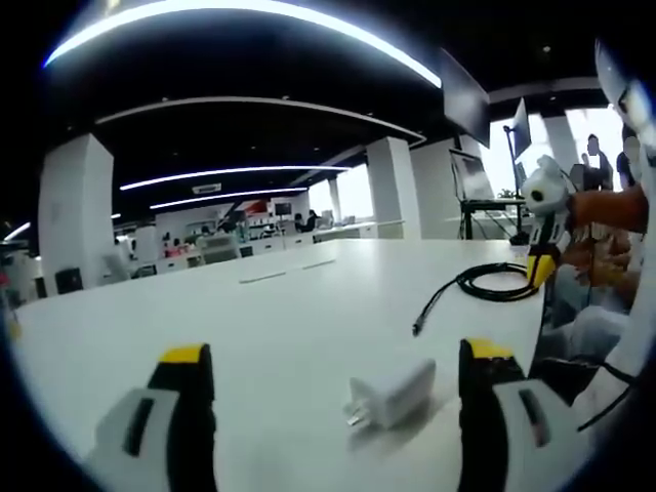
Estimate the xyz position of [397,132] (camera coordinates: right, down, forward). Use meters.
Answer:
(1.444, -2.493, 4.202)

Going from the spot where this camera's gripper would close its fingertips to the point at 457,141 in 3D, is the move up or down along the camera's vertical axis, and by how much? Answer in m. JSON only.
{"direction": "up", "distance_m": 0.548}

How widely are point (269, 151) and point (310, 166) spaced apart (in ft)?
4.583

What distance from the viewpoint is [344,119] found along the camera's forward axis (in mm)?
3522

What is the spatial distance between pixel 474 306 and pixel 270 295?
1.167 ft

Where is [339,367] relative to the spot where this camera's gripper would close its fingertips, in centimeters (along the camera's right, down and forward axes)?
(0.9, 5.9, 4.5)

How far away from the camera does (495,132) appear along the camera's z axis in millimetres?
2952

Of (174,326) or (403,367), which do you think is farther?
(174,326)

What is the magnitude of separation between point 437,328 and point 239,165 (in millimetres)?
5349

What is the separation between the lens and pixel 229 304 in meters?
0.370

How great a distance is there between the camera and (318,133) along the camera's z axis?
3.934 metres

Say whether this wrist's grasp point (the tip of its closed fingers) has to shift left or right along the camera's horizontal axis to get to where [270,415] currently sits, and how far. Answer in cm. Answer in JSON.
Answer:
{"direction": "left", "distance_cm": 4.2}

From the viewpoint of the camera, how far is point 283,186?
19.938 ft

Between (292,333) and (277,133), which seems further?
(277,133)

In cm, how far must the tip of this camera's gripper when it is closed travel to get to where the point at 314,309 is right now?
20.1

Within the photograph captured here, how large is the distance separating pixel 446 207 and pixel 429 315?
198.09 inches

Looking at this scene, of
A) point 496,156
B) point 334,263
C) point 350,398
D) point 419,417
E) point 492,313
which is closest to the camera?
point 419,417

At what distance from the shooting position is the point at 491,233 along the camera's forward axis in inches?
69.42

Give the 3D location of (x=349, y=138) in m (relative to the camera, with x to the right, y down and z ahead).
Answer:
(0.369, -2.350, 4.391)

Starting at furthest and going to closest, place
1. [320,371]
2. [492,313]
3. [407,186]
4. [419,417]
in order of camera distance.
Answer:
[407,186], [492,313], [320,371], [419,417]

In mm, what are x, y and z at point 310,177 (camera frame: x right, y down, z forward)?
(-650, -1938, 6050)

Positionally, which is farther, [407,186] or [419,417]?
[407,186]

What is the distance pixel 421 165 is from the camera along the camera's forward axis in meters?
4.854

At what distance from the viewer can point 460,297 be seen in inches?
10.20

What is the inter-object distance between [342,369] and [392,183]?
15.110 feet

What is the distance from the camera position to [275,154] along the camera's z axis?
451.3 cm

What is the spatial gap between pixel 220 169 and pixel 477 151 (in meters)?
5.656
